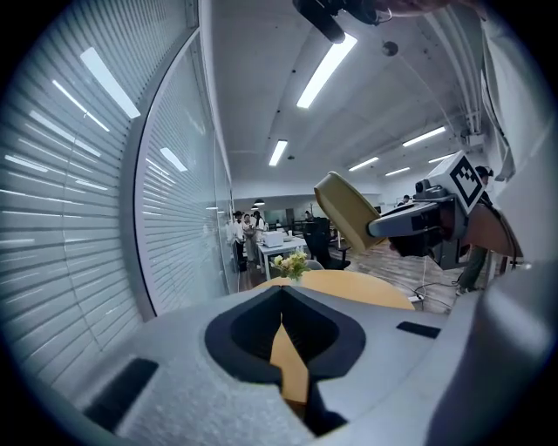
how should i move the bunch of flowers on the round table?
hold whatever they're standing in low down and keep it upright, so the blooms don't get crushed.
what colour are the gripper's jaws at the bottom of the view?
black
Pick the farther one: the point at (x=217, y=259) or the container at (x=349, y=209).
The point at (x=217, y=259).
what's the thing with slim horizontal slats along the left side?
it looks like a set of window blinds behind glass panels.
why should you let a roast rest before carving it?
resting lets the juices settle back into the meat so less runs out when you cut it.
